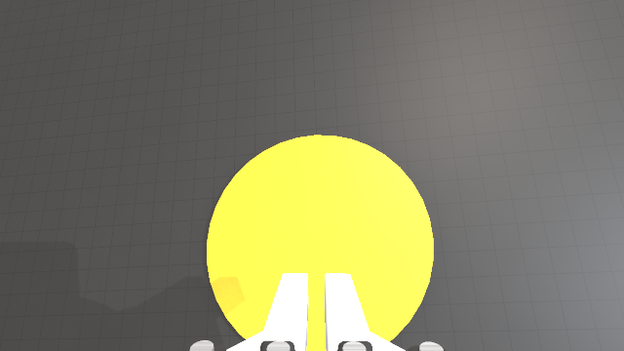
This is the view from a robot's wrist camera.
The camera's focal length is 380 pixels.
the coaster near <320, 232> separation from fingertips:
6.1 cm.
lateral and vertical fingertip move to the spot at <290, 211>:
Left by 1.3 cm, then up by 0.4 cm.
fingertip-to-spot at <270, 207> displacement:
Left by 2.2 cm, then up by 0.5 cm, then forward by 7.1 cm.
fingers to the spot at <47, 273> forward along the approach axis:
7.5 cm.
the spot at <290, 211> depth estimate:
18.0 cm.
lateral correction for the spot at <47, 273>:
Left.
